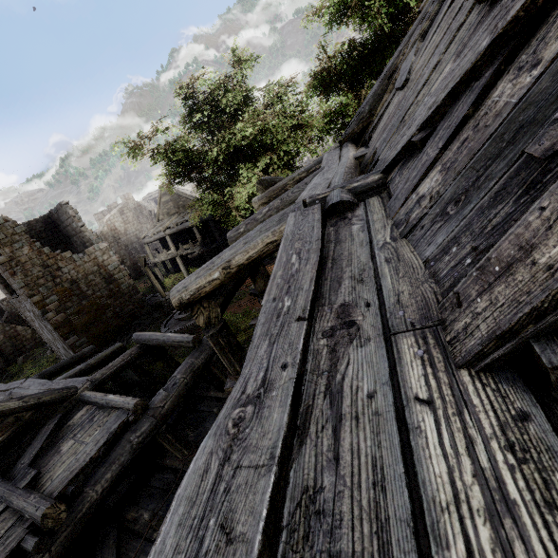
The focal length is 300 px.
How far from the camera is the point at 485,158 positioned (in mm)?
1626

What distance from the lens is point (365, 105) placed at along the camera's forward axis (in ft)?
22.1

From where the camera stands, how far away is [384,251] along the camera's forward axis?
6.76 ft

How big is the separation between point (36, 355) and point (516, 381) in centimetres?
4064

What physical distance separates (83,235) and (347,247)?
25.9 metres

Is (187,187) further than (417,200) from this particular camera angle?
Yes

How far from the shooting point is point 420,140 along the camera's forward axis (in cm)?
252

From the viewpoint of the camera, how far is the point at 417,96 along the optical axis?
141 inches

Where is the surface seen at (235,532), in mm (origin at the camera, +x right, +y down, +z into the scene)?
(-129, 756, 900)

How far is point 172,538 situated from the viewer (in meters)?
0.96

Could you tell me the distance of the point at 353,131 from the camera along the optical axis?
20.9 ft

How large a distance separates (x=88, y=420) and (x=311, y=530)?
8.25m

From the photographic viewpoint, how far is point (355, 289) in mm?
1821

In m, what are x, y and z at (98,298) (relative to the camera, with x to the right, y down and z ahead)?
(-12.88, 1.39, 21.59)

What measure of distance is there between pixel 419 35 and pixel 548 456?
20.4ft

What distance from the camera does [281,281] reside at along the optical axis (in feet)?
7.07

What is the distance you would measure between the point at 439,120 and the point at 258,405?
2.51m

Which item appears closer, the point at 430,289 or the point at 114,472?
the point at 430,289

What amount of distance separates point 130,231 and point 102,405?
1747 inches

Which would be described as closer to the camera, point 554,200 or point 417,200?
point 554,200

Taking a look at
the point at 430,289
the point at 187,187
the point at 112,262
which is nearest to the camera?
the point at 430,289

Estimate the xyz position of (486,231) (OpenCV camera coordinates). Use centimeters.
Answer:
(92, -21, 135)

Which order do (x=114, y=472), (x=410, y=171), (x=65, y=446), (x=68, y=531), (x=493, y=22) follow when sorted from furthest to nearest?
(x=65, y=446), (x=114, y=472), (x=68, y=531), (x=410, y=171), (x=493, y=22)
